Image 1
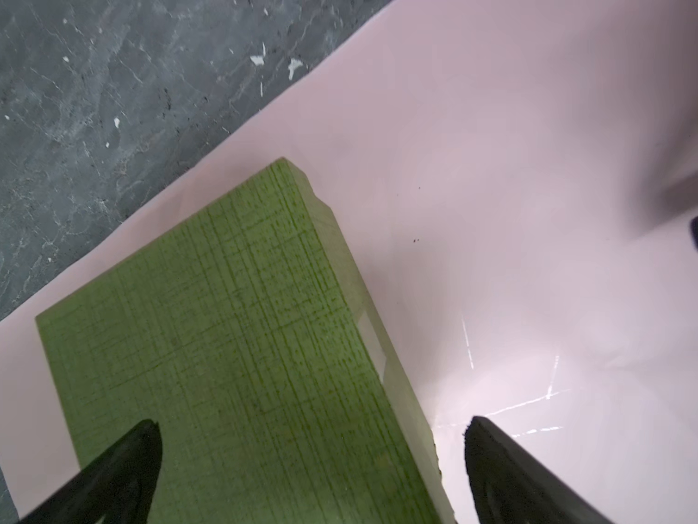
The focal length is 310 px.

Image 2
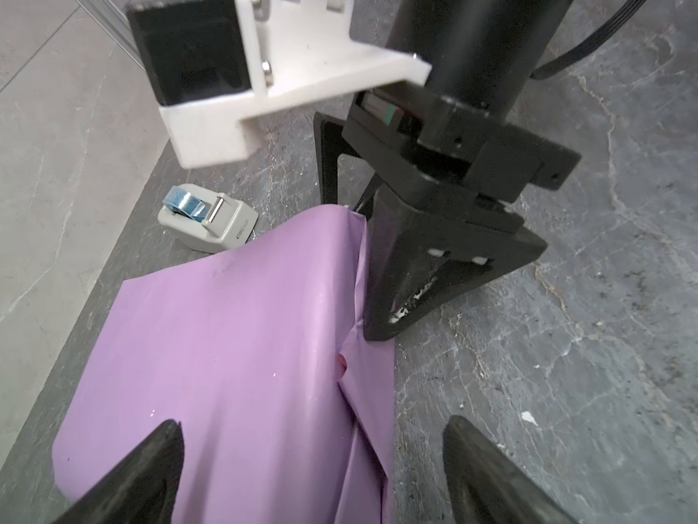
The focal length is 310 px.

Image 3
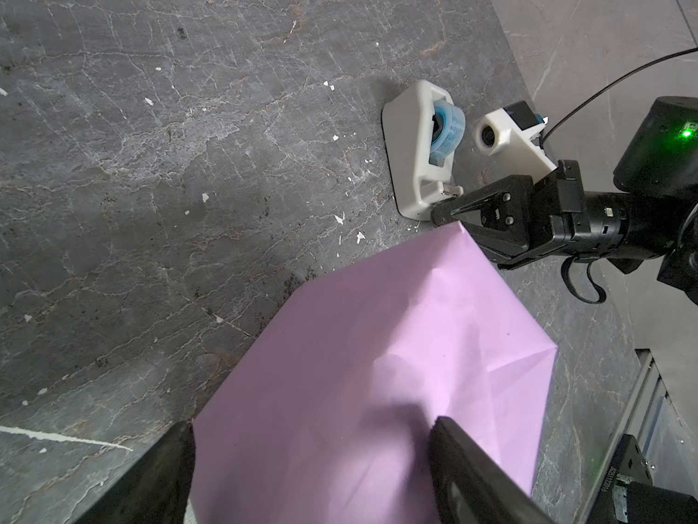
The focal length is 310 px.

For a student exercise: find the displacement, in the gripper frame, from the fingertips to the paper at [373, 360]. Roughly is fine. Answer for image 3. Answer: Right: 2 centimetres; up: 2 centimetres; forward: 1 centimetre.
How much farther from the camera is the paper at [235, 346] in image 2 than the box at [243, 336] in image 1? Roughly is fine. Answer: 4 centimetres.
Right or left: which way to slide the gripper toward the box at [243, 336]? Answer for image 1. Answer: Left.
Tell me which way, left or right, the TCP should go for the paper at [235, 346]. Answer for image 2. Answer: Left.
